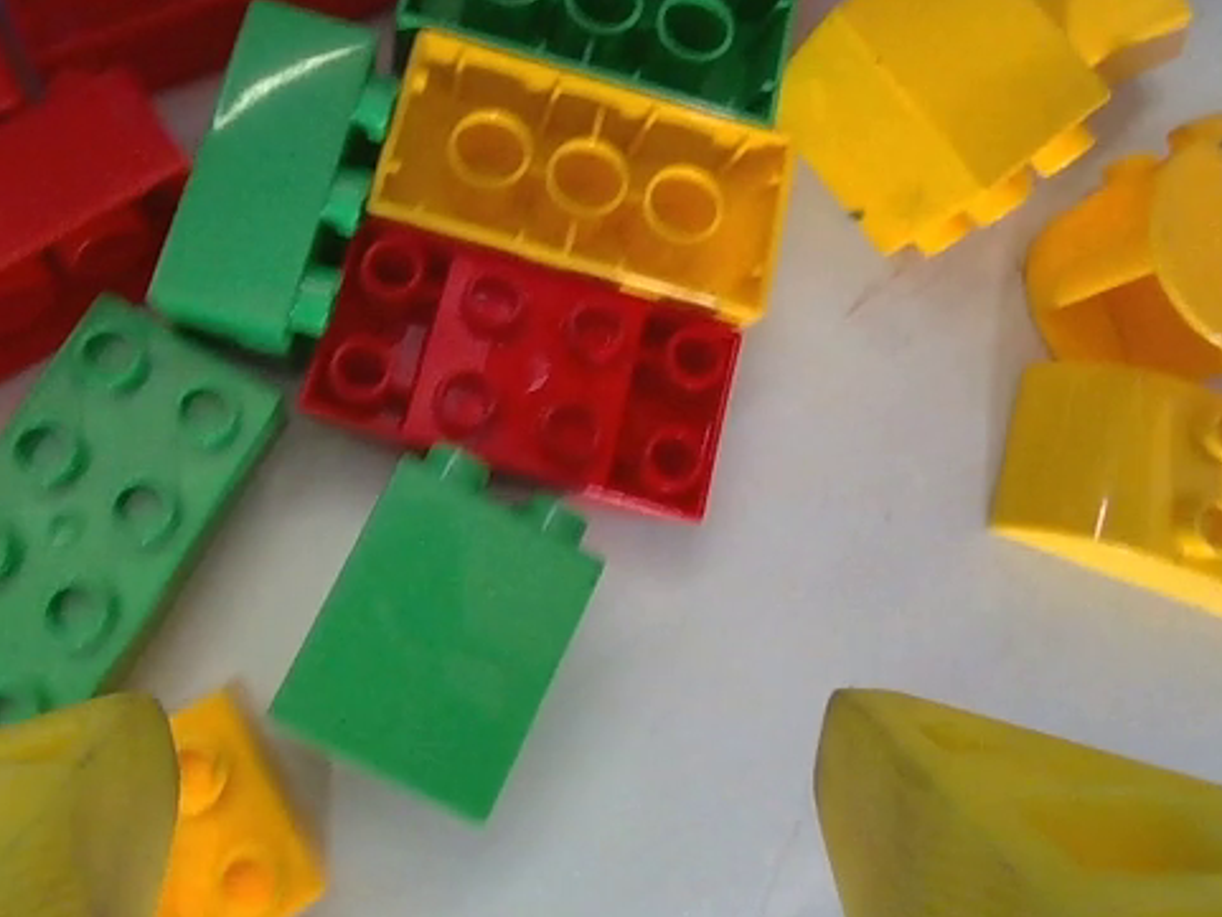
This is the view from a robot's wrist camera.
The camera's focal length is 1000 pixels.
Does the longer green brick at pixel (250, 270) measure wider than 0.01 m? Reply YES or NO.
YES
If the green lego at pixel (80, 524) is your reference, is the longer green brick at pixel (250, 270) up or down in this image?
up
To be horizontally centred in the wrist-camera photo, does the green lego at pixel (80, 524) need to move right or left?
right
